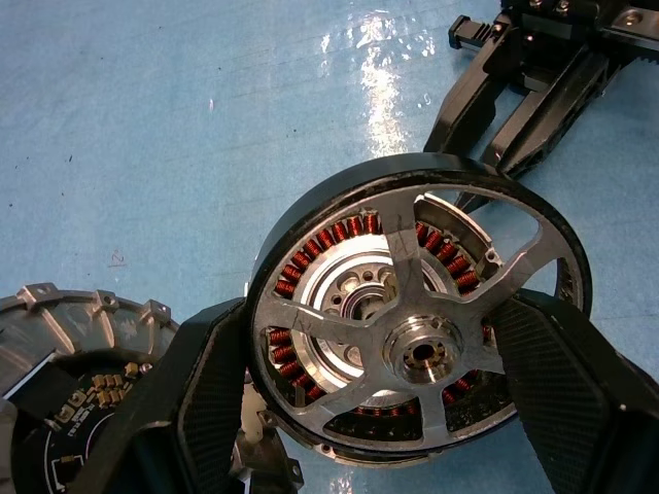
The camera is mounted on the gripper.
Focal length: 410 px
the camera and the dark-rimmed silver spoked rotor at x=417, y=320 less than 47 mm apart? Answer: no
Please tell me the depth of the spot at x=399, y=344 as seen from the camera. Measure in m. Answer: 0.089 m
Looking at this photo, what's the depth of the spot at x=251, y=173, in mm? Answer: 209 mm
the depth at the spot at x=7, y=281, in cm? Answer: 23.1 cm
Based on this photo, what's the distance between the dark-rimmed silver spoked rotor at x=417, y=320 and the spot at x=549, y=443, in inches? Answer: 1.3 in
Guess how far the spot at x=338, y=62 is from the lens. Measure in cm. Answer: 21.6 cm
